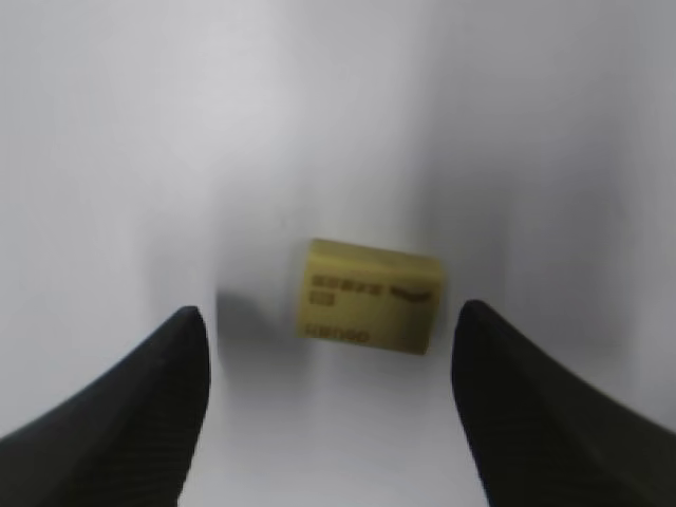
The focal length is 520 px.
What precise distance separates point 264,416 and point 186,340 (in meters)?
0.046

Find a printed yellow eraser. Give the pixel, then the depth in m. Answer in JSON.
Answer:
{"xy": [372, 295], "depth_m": 0.113}

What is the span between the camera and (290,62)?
107 millimetres

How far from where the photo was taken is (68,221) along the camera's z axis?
118 millimetres

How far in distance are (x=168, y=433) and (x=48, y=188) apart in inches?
2.42

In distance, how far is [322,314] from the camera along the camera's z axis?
11.5 cm

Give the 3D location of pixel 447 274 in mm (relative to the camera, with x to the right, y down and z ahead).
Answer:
(25, 10, 123)

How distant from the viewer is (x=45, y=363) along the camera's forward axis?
0.131 m

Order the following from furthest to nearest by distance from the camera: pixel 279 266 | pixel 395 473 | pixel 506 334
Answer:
pixel 395 473 → pixel 279 266 → pixel 506 334

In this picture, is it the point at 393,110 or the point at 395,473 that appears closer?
the point at 393,110

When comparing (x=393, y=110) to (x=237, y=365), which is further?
(x=237, y=365)

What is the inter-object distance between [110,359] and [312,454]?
5.8 centimetres

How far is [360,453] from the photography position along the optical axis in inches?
5.52

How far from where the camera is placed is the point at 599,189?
0.381 feet

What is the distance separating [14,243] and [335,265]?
75 millimetres

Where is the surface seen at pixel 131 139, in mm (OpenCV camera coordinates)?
(-45, -20, 112)

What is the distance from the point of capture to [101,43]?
0.106 metres

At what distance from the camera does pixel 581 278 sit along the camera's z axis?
0.404ft
